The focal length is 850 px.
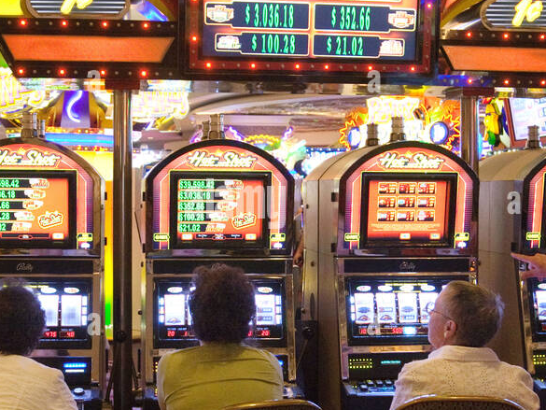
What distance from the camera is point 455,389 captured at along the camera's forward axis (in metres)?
2.63

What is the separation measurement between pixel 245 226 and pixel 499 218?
1419mm

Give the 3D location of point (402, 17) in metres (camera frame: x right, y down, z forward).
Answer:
(0.56, -0.81, 3.73)

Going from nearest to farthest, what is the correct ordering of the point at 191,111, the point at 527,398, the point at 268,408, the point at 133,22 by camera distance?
the point at 268,408, the point at 527,398, the point at 133,22, the point at 191,111

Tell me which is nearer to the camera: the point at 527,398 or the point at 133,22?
the point at 527,398

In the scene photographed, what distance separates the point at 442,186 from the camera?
13.6 feet

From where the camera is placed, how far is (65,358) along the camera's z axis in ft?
12.4

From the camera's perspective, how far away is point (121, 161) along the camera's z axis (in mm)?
3816

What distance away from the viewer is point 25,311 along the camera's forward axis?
2.59 meters

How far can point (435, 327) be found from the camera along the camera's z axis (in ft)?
9.56

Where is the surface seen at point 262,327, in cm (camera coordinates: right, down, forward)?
(-5, 57, 389)

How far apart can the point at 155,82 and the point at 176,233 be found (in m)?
0.70

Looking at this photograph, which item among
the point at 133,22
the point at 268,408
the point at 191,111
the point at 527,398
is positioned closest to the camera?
the point at 268,408

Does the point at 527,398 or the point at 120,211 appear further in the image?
the point at 120,211

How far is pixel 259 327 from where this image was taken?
389 centimetres

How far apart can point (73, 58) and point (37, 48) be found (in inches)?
5.9

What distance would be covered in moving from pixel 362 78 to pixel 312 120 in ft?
61.3

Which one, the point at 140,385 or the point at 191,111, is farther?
the point at 191,111

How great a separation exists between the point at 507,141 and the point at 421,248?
2994 mm

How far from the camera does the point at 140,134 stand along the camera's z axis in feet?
37.6

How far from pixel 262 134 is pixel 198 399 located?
2377cm

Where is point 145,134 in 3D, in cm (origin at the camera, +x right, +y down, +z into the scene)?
(-182, -99, 1198)

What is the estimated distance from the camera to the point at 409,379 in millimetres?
2698
